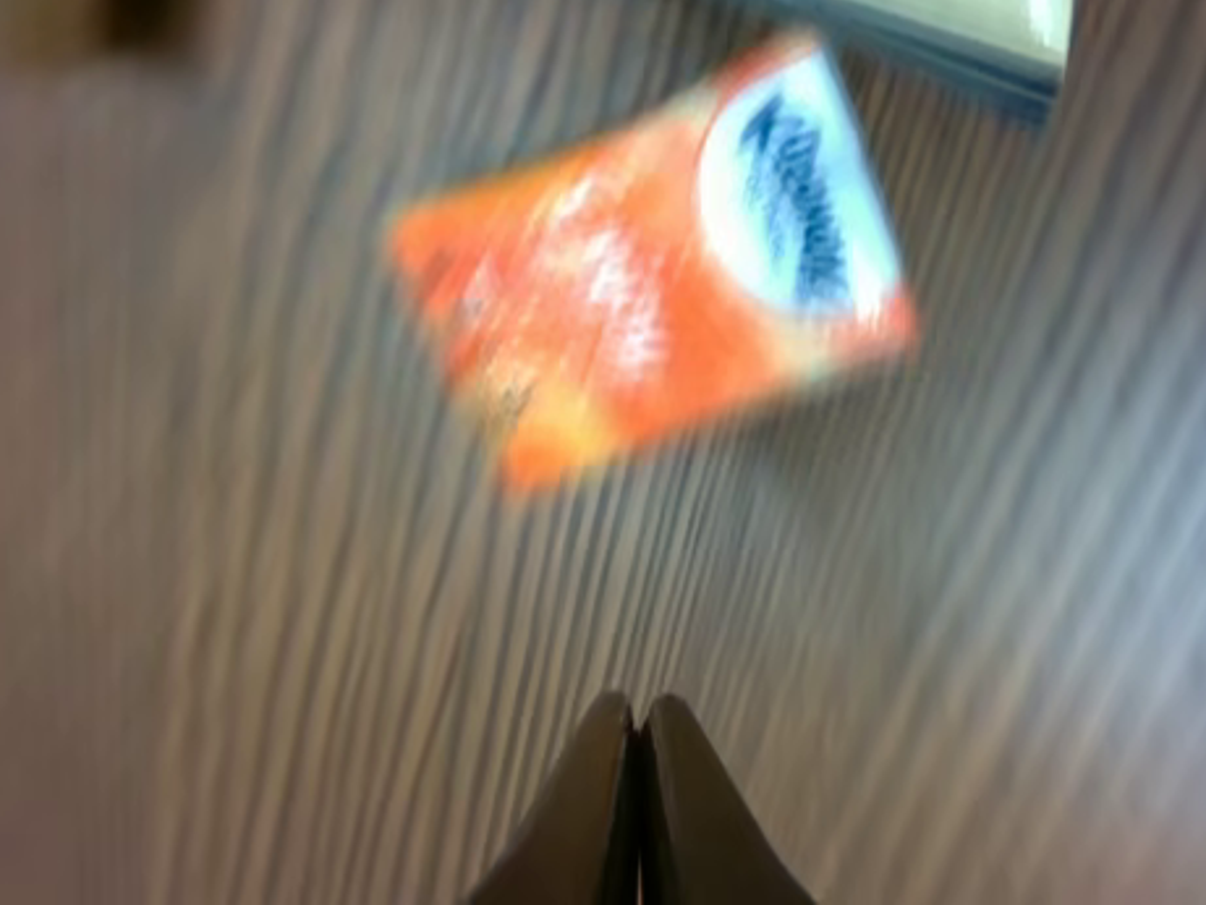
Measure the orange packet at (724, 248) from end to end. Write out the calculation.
Actual span ≈ 8.7 cm
Endpoints: (451, 373), (872, 181)
Span in pixels = √((872 − 451)² + (373 − 181)²) = 463 px
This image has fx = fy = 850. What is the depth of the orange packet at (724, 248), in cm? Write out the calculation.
Distance = focal length × actual span ÷ span in pixels = 850 × 8.7 ÷ 463 = 16.0 cm
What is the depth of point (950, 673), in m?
0.176
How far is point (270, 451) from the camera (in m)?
0.179
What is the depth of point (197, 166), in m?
0.162
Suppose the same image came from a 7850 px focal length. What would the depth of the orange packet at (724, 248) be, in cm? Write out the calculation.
Distance = focal length × actual span ÷ span in pixels = 7850 × 8.7 ÷ 463 = 147.5 cm
